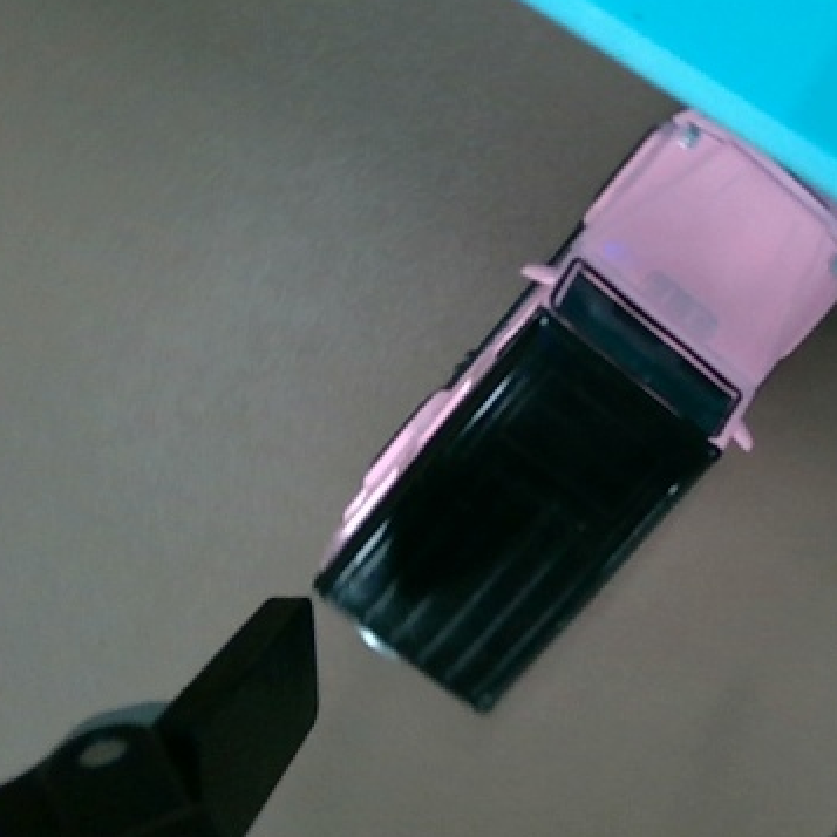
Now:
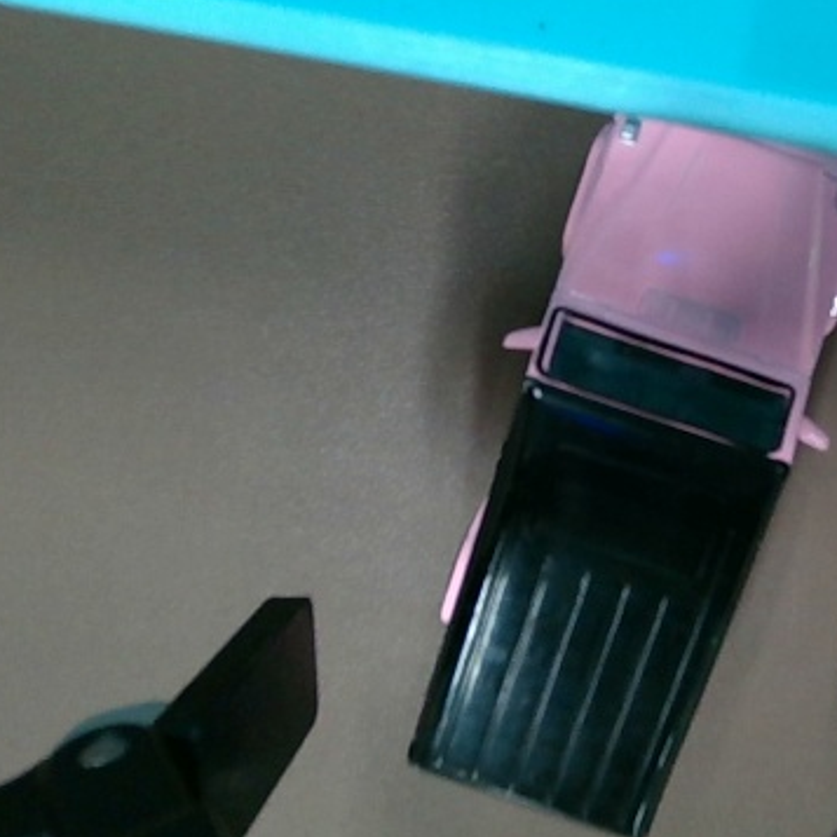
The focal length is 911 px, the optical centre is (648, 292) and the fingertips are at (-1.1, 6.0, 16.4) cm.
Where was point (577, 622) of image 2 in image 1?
[498, 519]
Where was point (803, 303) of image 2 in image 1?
[771, 327]
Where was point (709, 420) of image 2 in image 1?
[667, 394]
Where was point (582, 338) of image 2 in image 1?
[588, 290]
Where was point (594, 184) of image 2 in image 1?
[643, 168]
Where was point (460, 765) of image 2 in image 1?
[354, 605]
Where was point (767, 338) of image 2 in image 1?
[734, 345]
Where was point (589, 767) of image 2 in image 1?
[465, 641]
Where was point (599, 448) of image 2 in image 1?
[578, 384]
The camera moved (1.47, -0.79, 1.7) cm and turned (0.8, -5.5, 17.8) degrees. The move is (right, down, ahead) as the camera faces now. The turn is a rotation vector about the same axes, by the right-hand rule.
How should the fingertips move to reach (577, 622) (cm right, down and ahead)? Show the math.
In image 1: (498, 519)
Lens distortion: small
Corrected for the turn = (498, 519) rotated by (-0.8, 5.5, -17.8) degrees = (663, 552)
Parallax in x = 663 − 577 = 86 px
Pixels from centre = 663 − 648 = 15 px
Depth = (focal length × move right − pixels from centre × move ahead) ÷ parallax = (911 × 1.47 − 15 × 1.7) ÷ 86 = (1339.17 − 25.5) ÷ 86 = 1313.67 ÷ 86 = 15.3 cm
Right of the camera = (x − centre x) × depth ÷ focal length = (577 − 648) × 15.3 ÷ 911 = -1.2 cm
Down from the camera = (y − centre y) × depth ÷ focal length = (622 − 292) × 15.3 ÷ 911 = 5.5 cm
Offset = (right, down, depth) − fingertips = (-1.2, 5.5, 15.3) − (-1.1, 6.0, 16.4) = (-0.1, -0.5, -1.1) cm
Is that point where the fingertips would close? yes
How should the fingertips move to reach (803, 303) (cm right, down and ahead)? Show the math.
In image 1: (771, 327)
Lens distortion: small
Corrected for the turn = (771, 327) rotated by (-0.8, 5.5, -17.8) degrees = (867, 287)
Parallax in x = 867 − 803 = 64 px
Pixels from centre = 867 − 648 = 219 px
Depth = (focal length × move right − pixels from centre × move ahead) ÷ parallax = (911 × 1.47 − 219 × 1.7) ÷ 64 = (1339.17 − 372.3) ÷ 64 = 966.87 ÷ 64 = 15.1 cm
Right of the camera = (x − centre x) × depth ÷ focal length = (803 − 648) × 15.1 ÷ 911 = 2.6 cm
Down from the camera = (y − centre y) × depth ÷ focal length = (303 − 292) × 15.1 ÷ 911 = 0.2 cm
Offset = (right, down, depth) − fingertips = (2.6, 0.2, 15.1) − (-1.1, 6.0, 16.4) = (3.7, -5.8, -1.3) cm
Is that point where the fingertips would close? no
